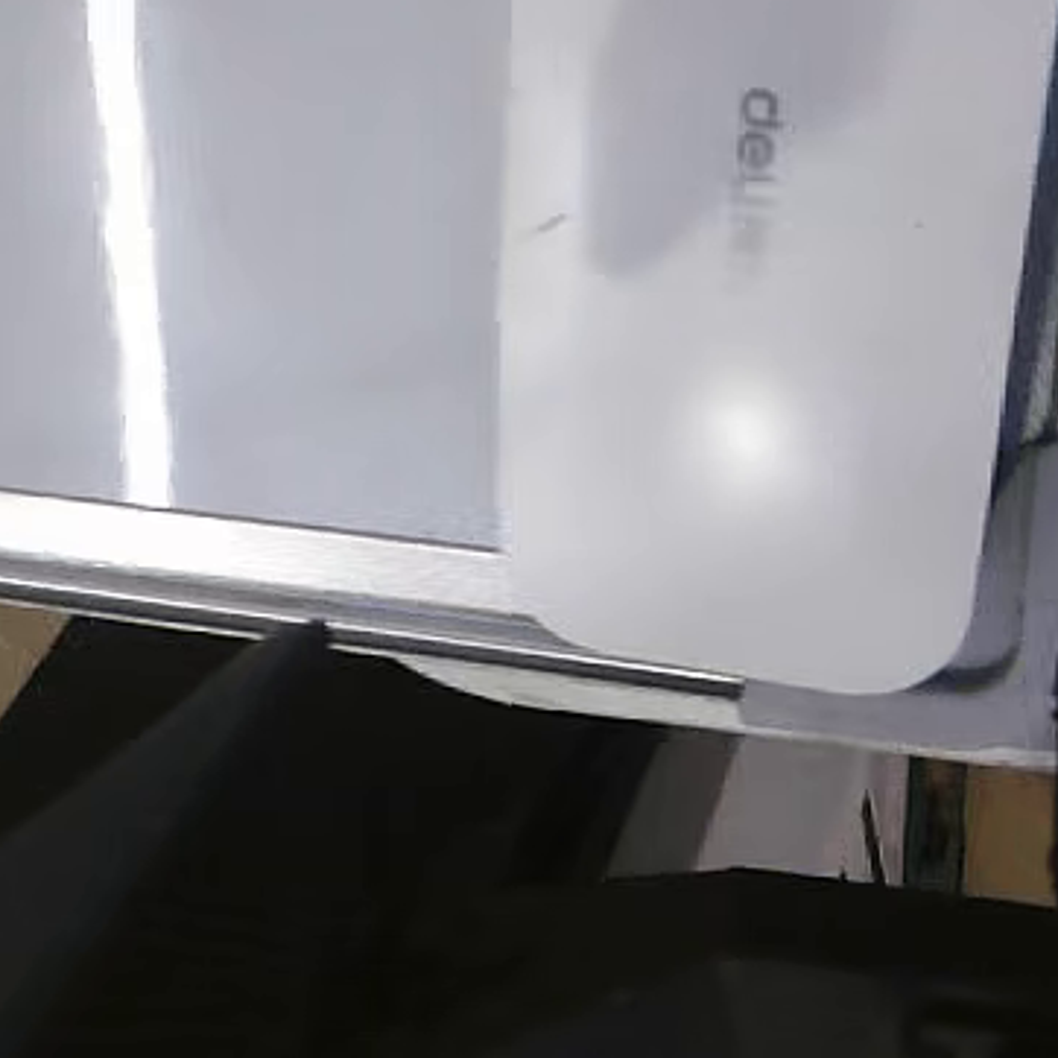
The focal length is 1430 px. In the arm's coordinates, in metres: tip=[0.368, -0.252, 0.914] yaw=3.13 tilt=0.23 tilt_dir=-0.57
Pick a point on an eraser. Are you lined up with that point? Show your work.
Eraser: at (770, 258)
Going straight down, the gripper lands at: (772, 480)
Error right in the image ≈ 0.000 m
Error up in the image ≈ 0.028 m
Image right, in the arm's axes = (cos(yaw), sin(yaw)) = (cos(3.13), sin(3.13)) = (-1.000, 0.012)
Image up, in the arm's axes = (-sin(yaw), cos(yaw)) = (-0.012, -1.000)
Move = error right × image right + error up × image up = 0.000 × (-1.000, 0.012) + 0.028 × (-0.012, -1.000) = (0.000, -0.028) m
Target = tip + move = (0.368, -0.252) + (0.000, -0.028) = (0.368, -0.280) m
Length of the move = √(0.000² + (-0.028)²) = 0.028 m
Lined up (within 0.02 m)? 0.028 ≥ 0.02, so no
